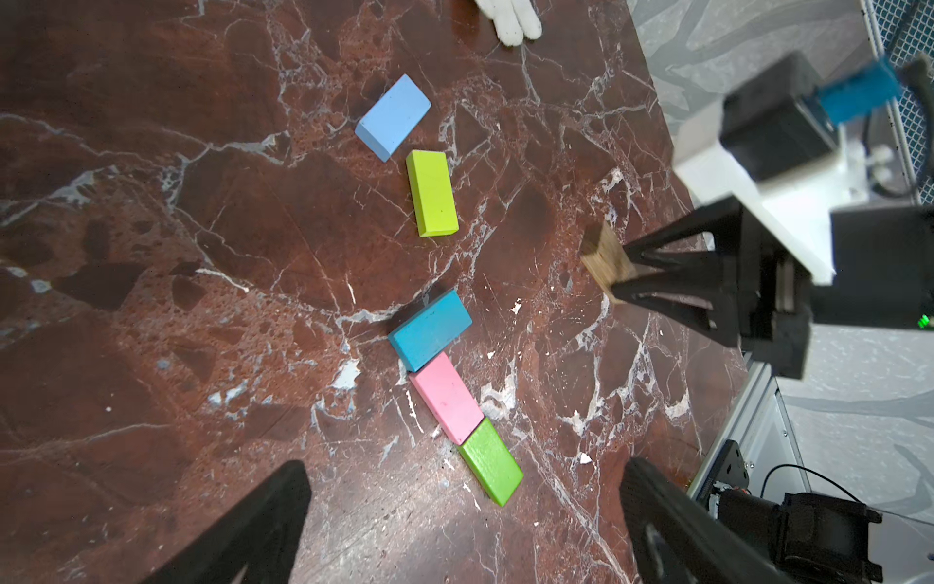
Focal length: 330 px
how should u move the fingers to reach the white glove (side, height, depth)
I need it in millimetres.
63 millimetres right, 165 millimetres up and 367 millimetres forward
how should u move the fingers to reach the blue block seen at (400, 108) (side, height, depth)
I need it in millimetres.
49 millimetres left, 91 millimetres up and 220 millimetres forward
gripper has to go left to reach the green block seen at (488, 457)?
no
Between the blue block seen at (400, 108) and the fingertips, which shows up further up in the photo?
the blue block seen at (400, 108)
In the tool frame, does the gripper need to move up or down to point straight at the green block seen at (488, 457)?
down
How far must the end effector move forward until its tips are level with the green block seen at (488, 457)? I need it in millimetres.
approx. 109 millimetres
